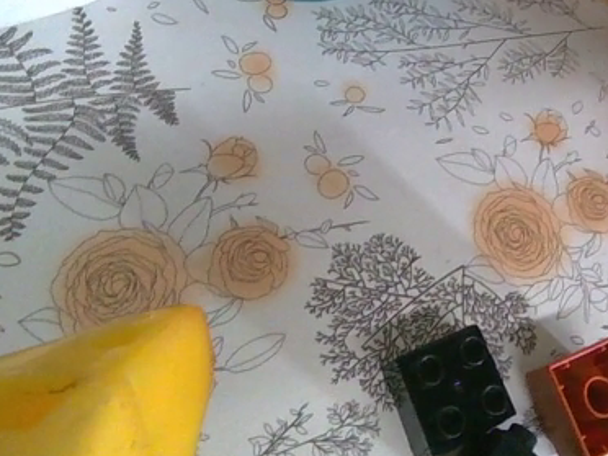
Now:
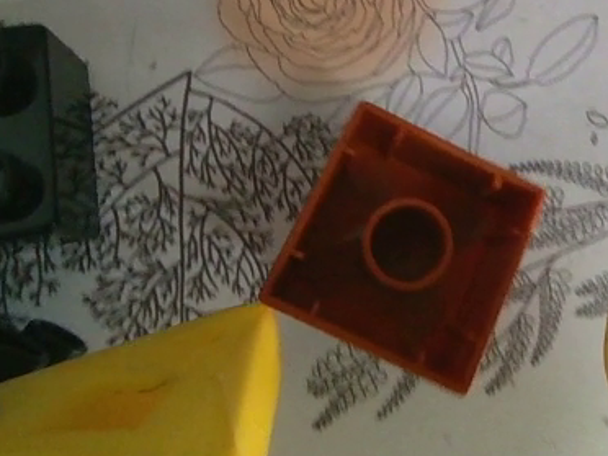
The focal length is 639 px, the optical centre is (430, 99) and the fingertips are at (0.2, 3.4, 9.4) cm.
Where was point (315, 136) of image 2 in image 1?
[519, 302]
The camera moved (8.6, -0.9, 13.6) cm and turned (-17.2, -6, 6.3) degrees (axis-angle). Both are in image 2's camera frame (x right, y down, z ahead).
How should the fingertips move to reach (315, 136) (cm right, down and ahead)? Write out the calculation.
Same point in image 1: (519, 302)
Lens distortion: small
With the camera's turn undone = (519, 302) rotated by (17.2, 6, -6.3) degrees = (594, 92)
Shift in x = 594 - 315 = 279 px
Pixels from centre = 594 - 430 = 164 px
Depth = (focal length * move right - pixels from centre * move ahead) / shift = (639 * 8.6 - 164 * 13.6) / 279 = (5495.4 - 2230.4) / 279 = 3265 / 279 = 11.7 cm
Right of the camera = (x - centre x) * depth / focal length = (315 - 430) * 11.7 / 639 = -2.1 cm
Down from the camera = (y - centre y) * depth / focal length = (136 - 99) * 11.7 / 639 = 0.7 cm
Offset = (right, down, depth) - fingertips = (-2.1, 0.7, 11.7) - (0.2, 3.4, 9.4) = (-2.3, -2.7, 2.3) cm
Would closing now pinch that exact spot? no
